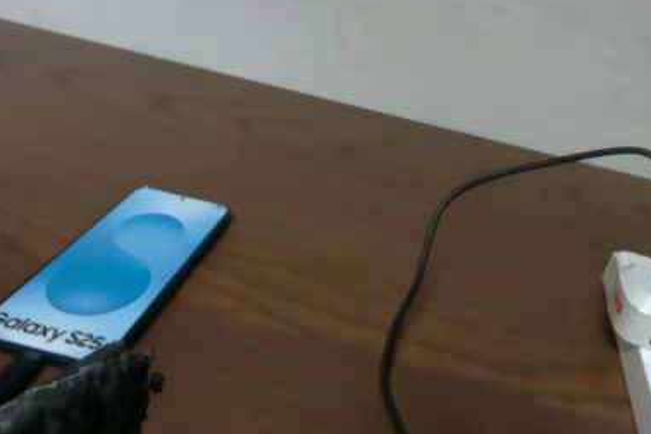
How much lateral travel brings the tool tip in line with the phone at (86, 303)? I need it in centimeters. 18.0 left
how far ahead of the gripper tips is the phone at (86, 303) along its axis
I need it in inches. 7.1
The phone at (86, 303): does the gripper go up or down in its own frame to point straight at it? down
